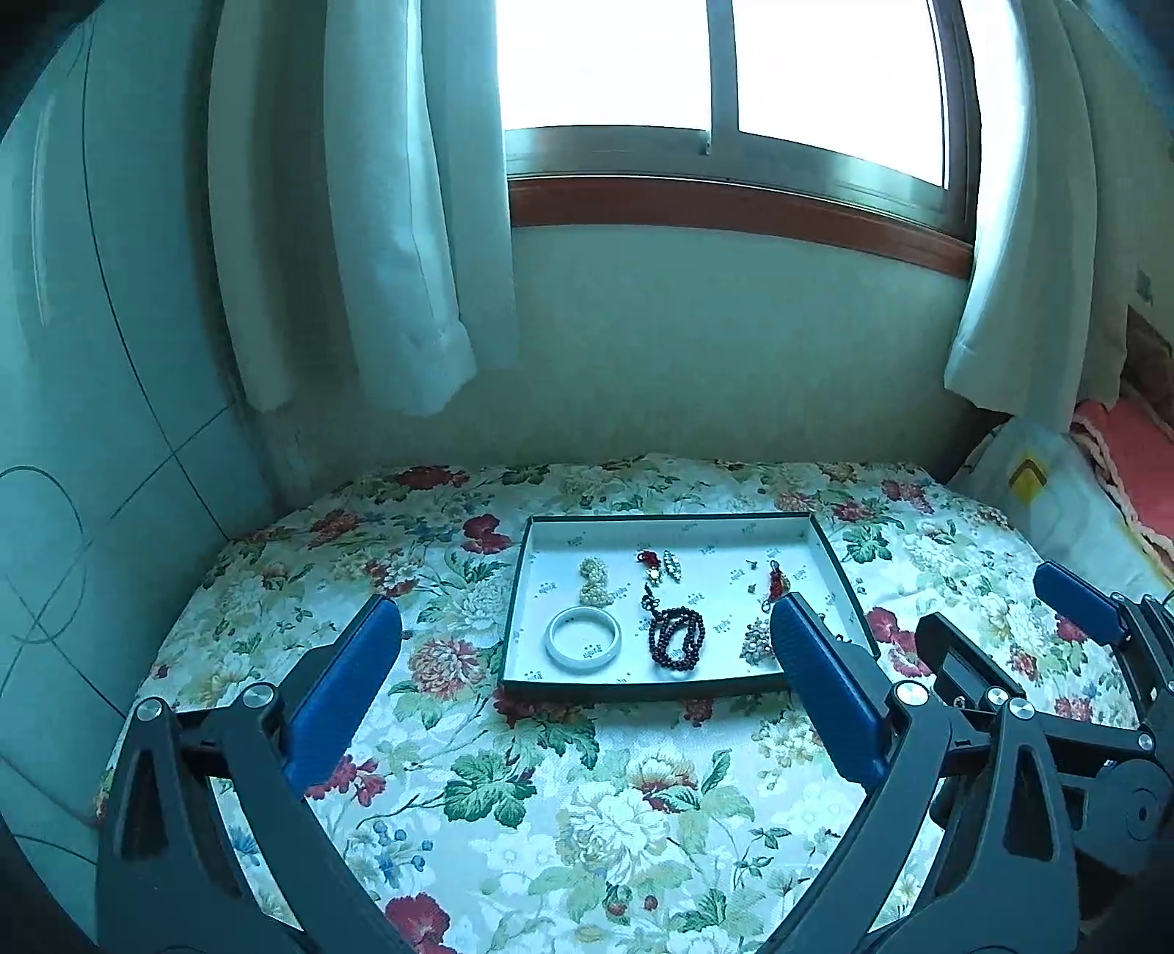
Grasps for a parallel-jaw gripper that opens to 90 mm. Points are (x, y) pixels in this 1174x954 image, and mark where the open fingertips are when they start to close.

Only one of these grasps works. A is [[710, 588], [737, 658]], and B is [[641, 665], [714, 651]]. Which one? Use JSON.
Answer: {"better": "B", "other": "misses"}

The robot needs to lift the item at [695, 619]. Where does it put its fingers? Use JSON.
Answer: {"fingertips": [[641, 644], [711, 635]]}

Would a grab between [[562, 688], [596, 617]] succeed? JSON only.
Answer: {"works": false, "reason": "finger_hits_object"}

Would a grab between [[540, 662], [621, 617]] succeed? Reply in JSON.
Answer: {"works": true}

